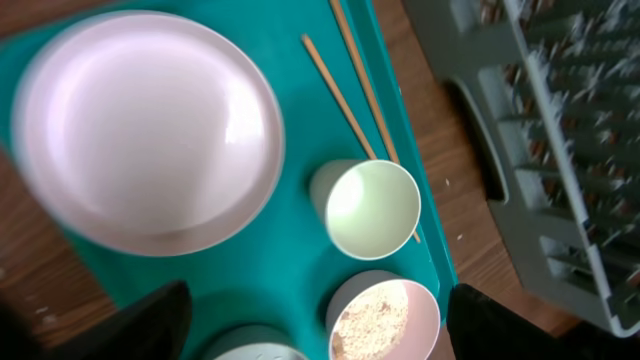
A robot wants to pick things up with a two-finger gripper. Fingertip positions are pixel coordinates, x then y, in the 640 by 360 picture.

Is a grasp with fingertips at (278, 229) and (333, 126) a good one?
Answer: No

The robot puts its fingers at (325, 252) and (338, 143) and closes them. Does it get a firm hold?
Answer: Yes

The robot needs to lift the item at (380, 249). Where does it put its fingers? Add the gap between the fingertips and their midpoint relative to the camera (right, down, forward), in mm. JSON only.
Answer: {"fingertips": [[319, 237], [375, 150]], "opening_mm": 90, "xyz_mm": [23, 11, 283]}

